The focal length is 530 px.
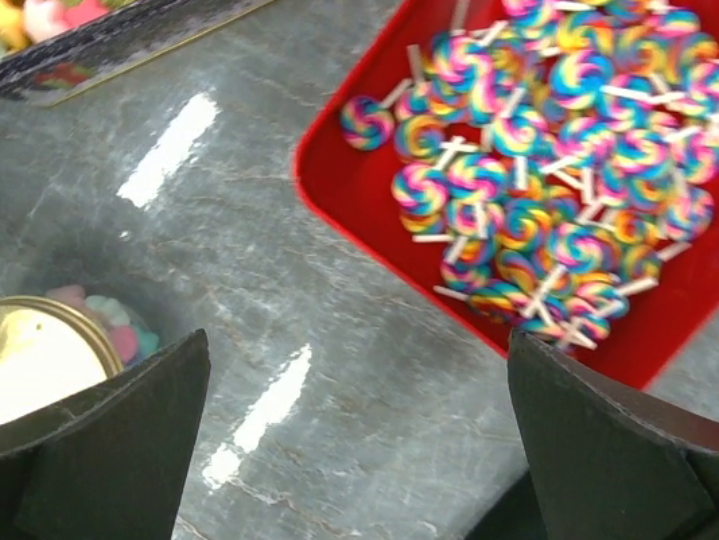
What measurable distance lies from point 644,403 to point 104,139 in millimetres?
268

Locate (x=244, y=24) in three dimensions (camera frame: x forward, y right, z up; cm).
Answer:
(25.9, -5.7, 12.1)

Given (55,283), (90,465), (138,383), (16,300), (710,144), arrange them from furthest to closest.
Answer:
(55,283)
(710,144)
(16,300)
(138,383)
(90,465)

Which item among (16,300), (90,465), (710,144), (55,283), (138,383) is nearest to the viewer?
(90,465)

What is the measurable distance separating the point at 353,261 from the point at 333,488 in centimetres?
13.0

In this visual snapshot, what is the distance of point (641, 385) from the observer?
8.87 inches

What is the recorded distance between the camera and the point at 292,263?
277mm

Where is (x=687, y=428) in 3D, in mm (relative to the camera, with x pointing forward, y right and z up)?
(79, 50, -24)

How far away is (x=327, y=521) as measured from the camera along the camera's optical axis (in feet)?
0.982

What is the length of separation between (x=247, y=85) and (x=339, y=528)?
9.76 inches

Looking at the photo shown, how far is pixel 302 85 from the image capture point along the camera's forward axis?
0.264 m

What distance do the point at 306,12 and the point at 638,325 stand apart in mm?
223

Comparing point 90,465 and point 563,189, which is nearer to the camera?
point 90,465

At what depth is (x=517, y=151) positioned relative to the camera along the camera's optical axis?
0.249 m

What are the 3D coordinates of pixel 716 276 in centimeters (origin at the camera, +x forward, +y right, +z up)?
(23.2, 16.0, -0.3)

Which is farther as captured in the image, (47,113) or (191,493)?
(191,493)

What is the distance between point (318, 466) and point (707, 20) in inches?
11.73

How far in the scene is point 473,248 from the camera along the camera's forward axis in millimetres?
258

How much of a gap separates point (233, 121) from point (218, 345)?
11.7 cm

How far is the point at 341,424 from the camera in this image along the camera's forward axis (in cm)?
29.1

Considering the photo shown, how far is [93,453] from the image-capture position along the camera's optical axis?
0.281 feet

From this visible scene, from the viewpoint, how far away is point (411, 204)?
10.12 inches

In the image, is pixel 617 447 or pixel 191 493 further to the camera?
pixel 191 493
